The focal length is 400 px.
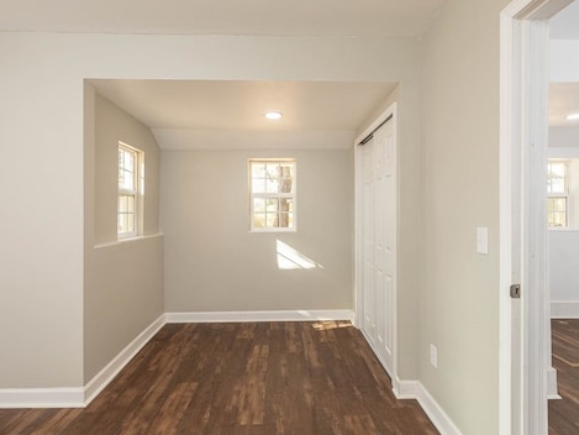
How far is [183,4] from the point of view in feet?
7.71

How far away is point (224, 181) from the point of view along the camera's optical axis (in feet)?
15.5

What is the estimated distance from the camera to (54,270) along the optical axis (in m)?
2.76

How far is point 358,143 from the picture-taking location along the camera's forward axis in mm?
4213

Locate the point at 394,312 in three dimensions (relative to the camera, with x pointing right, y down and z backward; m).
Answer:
(0.77, 0.68, -2.85)

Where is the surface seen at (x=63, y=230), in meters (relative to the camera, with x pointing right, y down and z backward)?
(-1.51, 0.08, -2.75)

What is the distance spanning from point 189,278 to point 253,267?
756mm

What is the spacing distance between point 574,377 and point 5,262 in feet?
14.0

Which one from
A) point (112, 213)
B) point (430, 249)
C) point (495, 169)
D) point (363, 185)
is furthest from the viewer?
point (363, 185)

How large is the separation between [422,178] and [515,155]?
1101 mm

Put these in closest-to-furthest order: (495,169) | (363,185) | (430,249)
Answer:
(495,169)
(430,249)
(363,185)

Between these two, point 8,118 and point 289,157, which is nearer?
point 8,118

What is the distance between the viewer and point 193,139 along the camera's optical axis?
14.8 ft

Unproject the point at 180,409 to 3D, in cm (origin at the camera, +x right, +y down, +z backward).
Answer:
(-70, 124, -265)

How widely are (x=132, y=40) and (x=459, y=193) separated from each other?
235cm

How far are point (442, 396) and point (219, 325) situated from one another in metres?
2.84

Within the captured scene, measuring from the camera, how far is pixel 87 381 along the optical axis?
2.84 m

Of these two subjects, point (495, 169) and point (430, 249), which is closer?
point (495, 169)

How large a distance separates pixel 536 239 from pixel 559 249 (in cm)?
404

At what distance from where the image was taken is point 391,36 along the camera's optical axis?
271cm

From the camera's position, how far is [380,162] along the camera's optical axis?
3.41 m

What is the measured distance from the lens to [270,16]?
247cm

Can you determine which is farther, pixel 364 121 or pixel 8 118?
pixel 364 121
